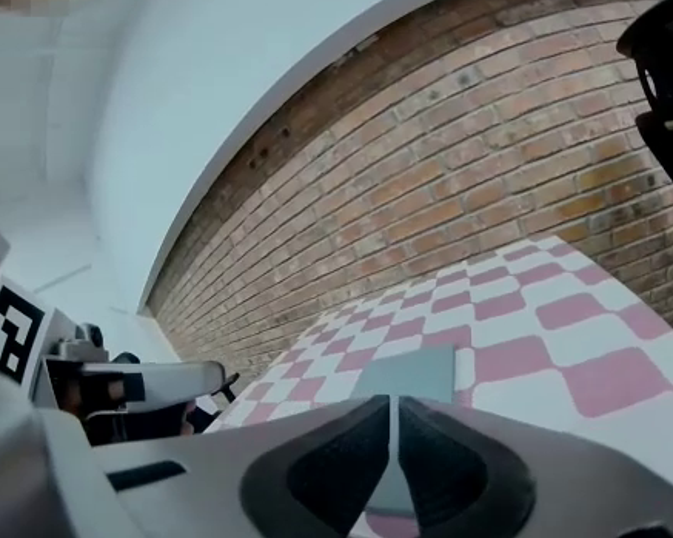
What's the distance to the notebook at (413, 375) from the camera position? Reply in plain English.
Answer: In this image, the depth of the notebook at (413, 375) is roughly 0.277 m.
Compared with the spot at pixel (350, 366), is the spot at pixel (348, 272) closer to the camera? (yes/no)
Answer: No.
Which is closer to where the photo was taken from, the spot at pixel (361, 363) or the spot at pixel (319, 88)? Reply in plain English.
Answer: Of the spot at pixel (361, 363) and the spot at pixel (319, 88), the lower depth value goes to the spot at pixel (361, 363).
